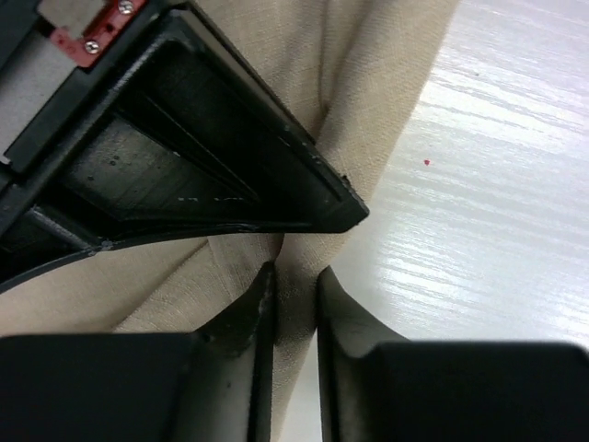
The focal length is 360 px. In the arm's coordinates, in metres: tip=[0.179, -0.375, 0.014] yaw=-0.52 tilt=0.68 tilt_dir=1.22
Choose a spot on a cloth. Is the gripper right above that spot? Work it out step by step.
Cloth: at (346, 63)
Going straight down, the gripper lands at: (295, 267)
Gap right in the image ≈ 0.020 m
Gap up in the image ≈ 0.076 m
Image right, in the arm's axes = (cos(yaw), sin(yaw)) = (cos(-0.52), sin(-0.52)) = (0.868, -0.497)
Image up, in the arm's axes = (-sin(yaw), cos(yaw)) = (0.497, 0.868)
Move = gap right × image right + gap up × image up = 0.020 × (0.868, -0.497) + 0.076 × (0.497, 0.868) = (0.055, 0.056) m
Goal = tip + move = (0.179, -0.375) + (0.055, 0.056) = (0.234, -0.319) m
Length of the move = √(0.055² + 0.056²) = 0.078 m
Lined up (within 0.02 m)? 0.078 ≥ 0.02, so no
